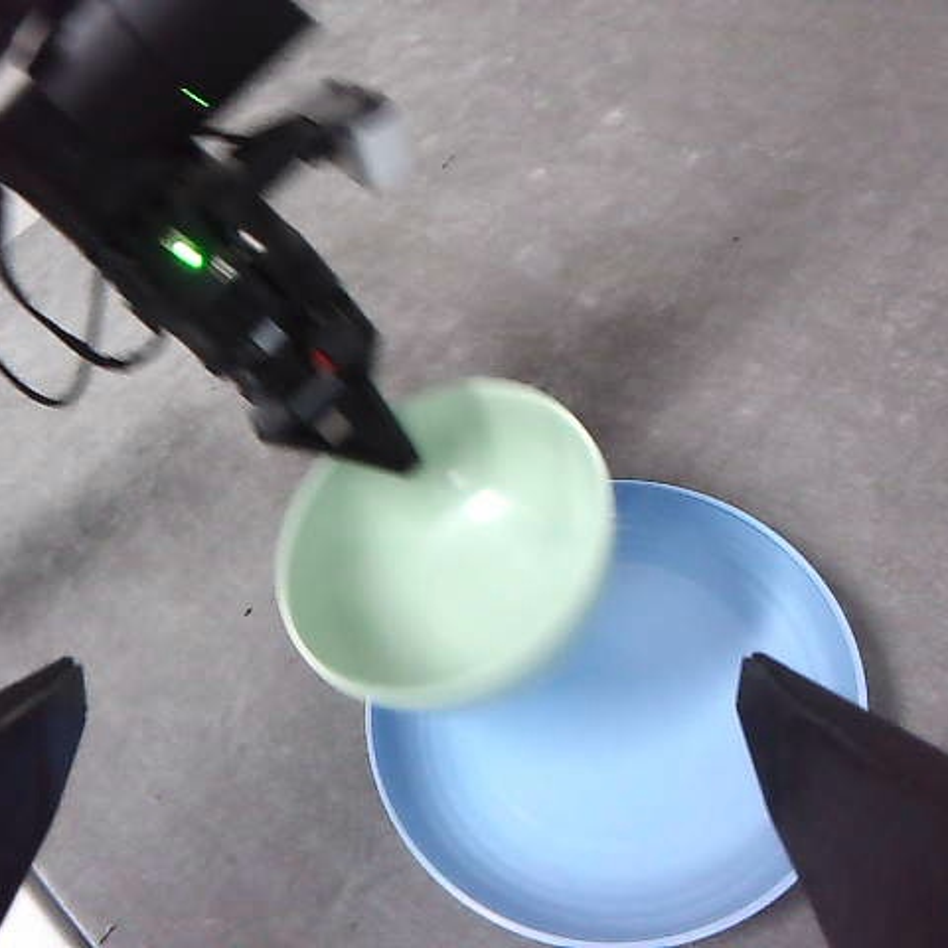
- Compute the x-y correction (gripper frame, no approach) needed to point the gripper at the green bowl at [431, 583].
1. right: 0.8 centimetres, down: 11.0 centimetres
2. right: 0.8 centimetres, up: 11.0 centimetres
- 1
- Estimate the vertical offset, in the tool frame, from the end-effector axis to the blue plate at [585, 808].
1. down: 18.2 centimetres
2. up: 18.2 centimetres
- 1
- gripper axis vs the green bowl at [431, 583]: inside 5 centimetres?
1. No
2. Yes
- 1
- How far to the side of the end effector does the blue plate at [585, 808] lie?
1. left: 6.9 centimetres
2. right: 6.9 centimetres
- 2
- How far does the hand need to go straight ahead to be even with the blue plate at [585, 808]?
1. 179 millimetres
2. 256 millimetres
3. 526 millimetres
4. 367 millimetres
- 1
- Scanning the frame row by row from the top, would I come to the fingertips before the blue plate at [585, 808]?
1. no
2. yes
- 2
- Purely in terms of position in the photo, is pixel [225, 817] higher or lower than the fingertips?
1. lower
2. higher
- 1
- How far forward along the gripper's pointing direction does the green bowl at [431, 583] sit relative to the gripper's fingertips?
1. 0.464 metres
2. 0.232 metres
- 2
